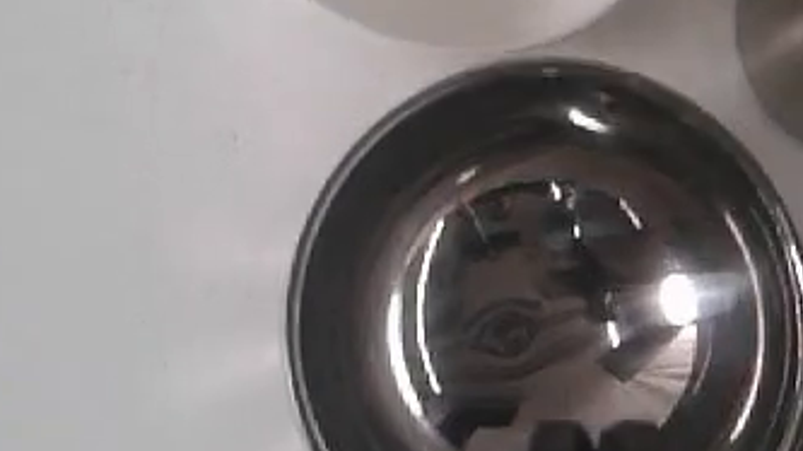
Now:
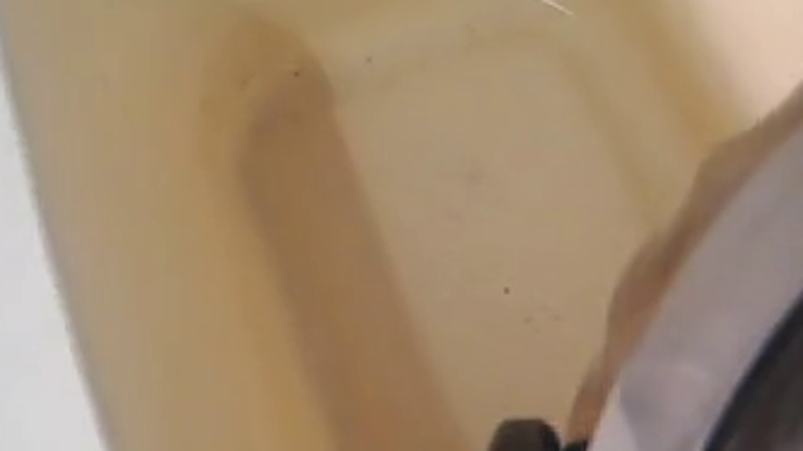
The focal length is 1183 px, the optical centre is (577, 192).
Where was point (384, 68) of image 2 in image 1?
out of view
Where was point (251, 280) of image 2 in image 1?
out of view
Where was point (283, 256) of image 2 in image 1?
out of view
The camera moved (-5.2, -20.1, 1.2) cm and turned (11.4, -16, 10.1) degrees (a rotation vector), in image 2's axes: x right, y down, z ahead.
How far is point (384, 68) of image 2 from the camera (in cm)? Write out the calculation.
Match in image 1: out of view, so can't triangulate
Depth ≈ 42.2 cm
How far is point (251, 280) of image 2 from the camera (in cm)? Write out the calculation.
Match in image 1: out of view, so can't triangulate
Depth ≈ 37.8 cm
